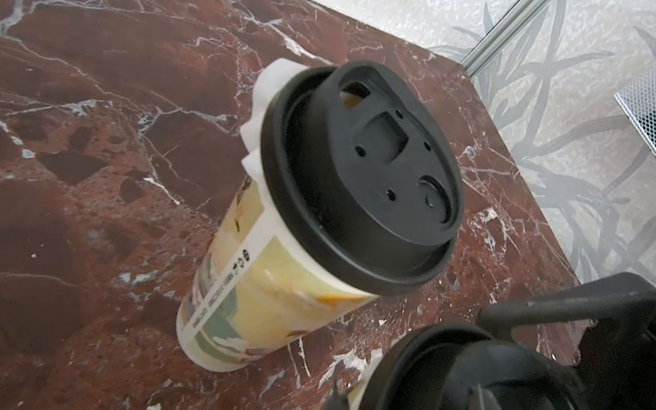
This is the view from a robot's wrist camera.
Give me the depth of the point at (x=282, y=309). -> 16.0 centimetres
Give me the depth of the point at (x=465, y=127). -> 61.0 centimetres
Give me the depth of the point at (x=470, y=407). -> 8.2 centimetres
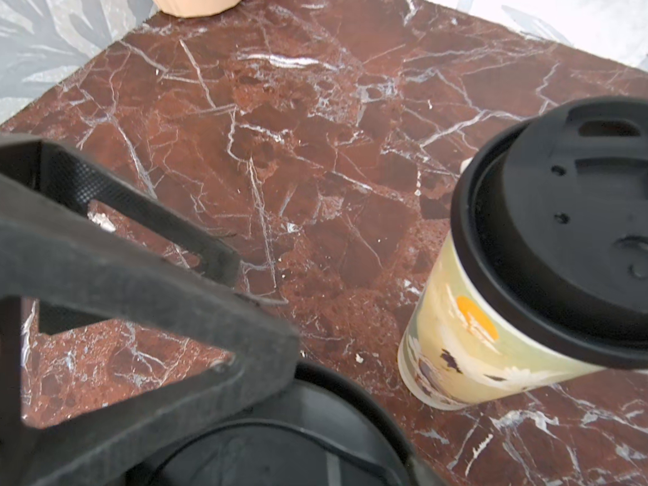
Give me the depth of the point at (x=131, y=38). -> 49.0 centimetres
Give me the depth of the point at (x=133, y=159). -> 38.2 centimetres
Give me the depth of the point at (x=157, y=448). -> 7.5 centimetres
